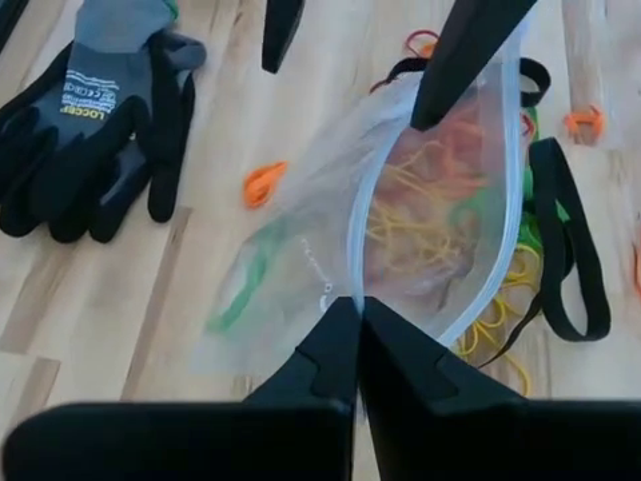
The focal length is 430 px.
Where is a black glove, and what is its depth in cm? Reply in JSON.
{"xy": [76, 127], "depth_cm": 32.2}
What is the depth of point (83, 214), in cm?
29.9
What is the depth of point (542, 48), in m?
0.40
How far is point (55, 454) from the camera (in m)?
0.03
